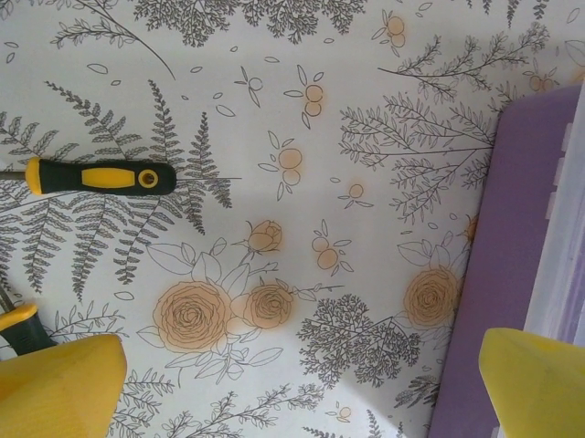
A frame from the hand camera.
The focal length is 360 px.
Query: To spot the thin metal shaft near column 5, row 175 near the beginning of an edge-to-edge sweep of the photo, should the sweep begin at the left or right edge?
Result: left
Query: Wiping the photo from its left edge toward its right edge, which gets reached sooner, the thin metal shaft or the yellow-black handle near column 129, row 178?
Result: the thin metal shaft
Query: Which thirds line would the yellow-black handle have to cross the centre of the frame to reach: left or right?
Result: right
